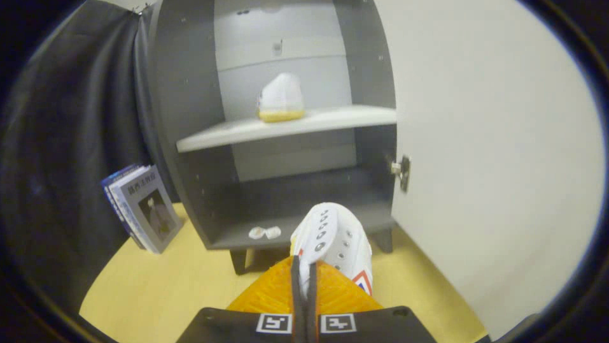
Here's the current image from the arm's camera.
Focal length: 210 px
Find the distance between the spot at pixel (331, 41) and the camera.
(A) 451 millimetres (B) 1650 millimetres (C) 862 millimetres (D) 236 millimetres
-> (A) 451 millimetres
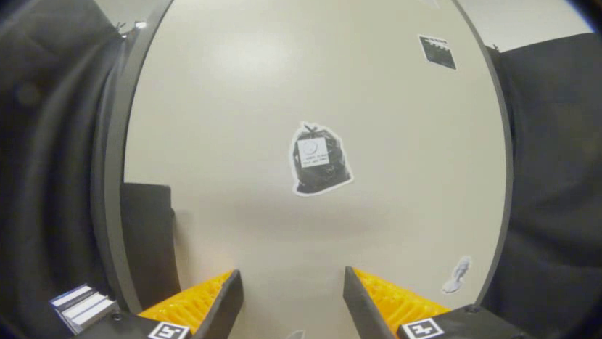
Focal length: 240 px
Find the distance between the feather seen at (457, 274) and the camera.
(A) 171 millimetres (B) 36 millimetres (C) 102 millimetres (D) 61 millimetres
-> (A) 171 millimetres
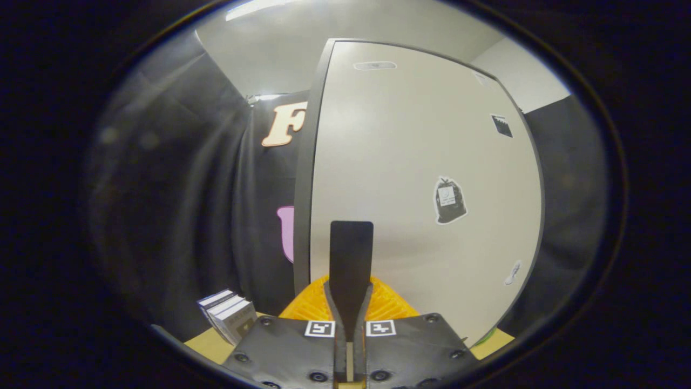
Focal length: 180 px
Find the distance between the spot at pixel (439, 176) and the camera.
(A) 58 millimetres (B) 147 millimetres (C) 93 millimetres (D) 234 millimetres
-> (B) 147 millimetres
